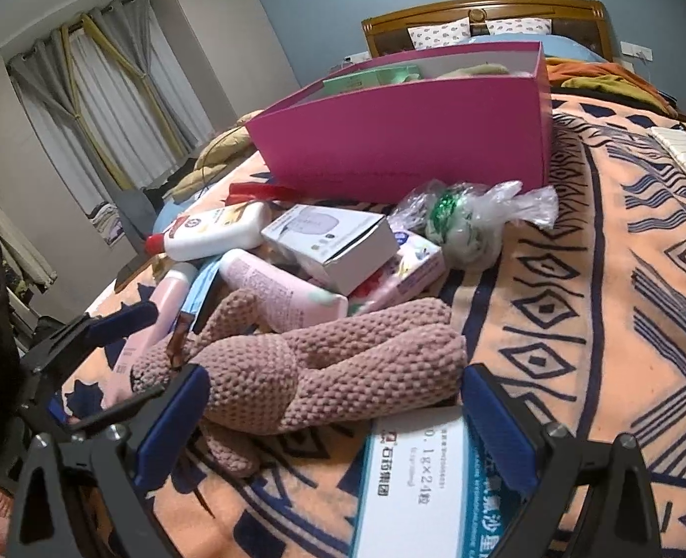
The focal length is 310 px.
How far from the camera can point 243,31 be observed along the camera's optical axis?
1900mm

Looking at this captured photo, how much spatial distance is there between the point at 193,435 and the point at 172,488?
4.0 centimetres

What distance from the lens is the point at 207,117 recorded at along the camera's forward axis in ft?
7.466

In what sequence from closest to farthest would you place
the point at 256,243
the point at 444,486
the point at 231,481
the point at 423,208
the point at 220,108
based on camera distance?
1. the point at 444,486
2. the point at 231,481
3. the point at 423,208
4. the point at 256,243
5. the point at 220,108

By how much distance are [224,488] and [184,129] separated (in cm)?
278.3

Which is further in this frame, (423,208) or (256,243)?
(256,243)

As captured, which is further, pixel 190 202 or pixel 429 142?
pixel 190 202

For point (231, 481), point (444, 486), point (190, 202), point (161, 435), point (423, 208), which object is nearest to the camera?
point (161, 435)

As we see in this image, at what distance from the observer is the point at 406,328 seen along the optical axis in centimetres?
13.4

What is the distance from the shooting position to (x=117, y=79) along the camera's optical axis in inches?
60.29

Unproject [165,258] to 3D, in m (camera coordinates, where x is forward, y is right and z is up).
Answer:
(0.312, -0.206, 0.024)

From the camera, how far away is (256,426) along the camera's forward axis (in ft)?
0.421

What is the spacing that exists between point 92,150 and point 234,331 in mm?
2530

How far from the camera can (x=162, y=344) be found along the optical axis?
150 mm

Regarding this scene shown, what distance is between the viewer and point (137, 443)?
0.058 meters

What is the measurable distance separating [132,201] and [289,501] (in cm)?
226.8

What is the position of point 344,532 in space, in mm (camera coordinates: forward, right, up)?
(100, 2, -112)

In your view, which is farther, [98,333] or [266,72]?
[266,72]

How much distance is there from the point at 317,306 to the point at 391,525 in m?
0.112

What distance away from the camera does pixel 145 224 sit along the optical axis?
68.55 inches

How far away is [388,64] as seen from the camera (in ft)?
1.191

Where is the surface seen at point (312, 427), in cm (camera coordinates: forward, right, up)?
(14.5, -1.6, -7.7)

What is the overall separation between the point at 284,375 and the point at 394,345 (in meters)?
0.052
